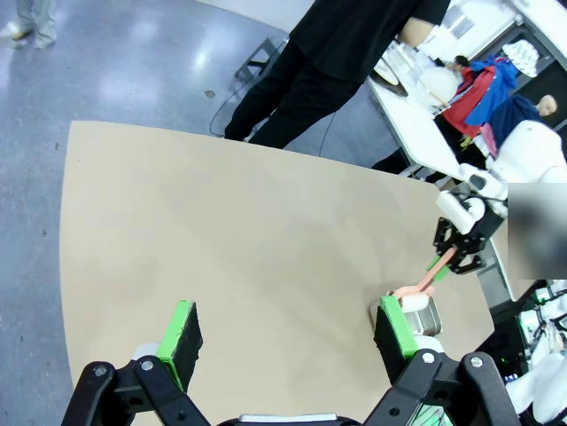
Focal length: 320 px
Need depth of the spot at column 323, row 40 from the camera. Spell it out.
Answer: nine hundred seventy-nine millimetres
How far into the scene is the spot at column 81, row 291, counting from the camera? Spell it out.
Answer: three hundred thirty-three millimetres
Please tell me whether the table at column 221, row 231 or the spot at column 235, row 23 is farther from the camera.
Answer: the spot at column 235, row 23
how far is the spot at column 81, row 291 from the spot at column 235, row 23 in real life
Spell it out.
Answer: three thousand three millimetres
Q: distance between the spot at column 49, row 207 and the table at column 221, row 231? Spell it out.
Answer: nine hundred ninety-two millimetres
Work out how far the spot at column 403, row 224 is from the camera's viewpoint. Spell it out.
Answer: eight hundred forty millimetres
